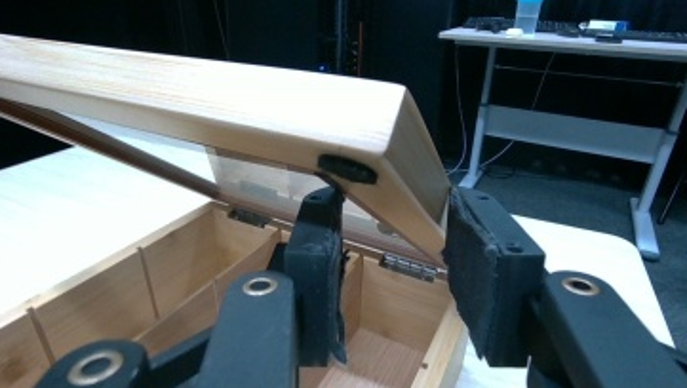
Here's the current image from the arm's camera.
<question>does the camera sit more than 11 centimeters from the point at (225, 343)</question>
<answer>no</answer>
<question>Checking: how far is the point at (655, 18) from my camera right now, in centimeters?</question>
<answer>roughly 152.6 centimeters</answer>
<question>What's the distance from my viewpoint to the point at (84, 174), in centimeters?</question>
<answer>roughly 57.5 centimeters</answer>
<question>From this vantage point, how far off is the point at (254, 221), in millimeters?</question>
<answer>roughly 325 millimeters</answer>
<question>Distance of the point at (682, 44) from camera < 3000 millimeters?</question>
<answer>yes</answer>
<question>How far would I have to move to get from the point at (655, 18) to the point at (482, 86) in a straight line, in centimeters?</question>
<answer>roughly 68.4 centimeters</answer>
